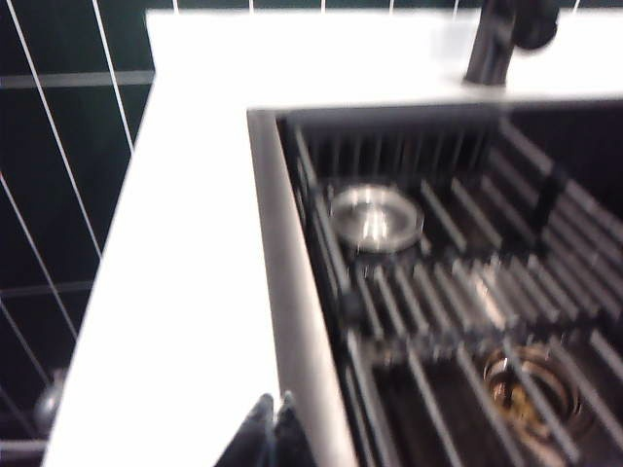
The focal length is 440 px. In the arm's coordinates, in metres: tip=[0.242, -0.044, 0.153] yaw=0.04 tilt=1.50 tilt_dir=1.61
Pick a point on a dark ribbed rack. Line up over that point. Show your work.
Dark ribbed rack: pixel (467, 282)
Spot straight below the gripper: below the image
Gap right in the image ≈ 0.118 m
Gap up in the image ≈ 0.200 m
Image right, in the arm's axes = (cos(yaw), sin(yaw)) = (cos(0.04), sin(0.04)) = (0.999, 0.040)
Image up, in the arm's axes = (-sin(yaw), cos(yaw)) = (-0.040, 0.999)
Move = gap right × image right + gap up × image up = 0.118 × (0.999, 0.040) + 0.200 × (-0.040, 0.999) = (0.110, 0.205) m
Goal = tip + move = (0.242, -0.044) + (0.110, 0.205) = (0.352, 0.161) m
Length of the move = √(0.110² + 0.205²) = 0.233 m
Lined up already (within 0.02 m)? 0.233 ≥ 0.02, so no
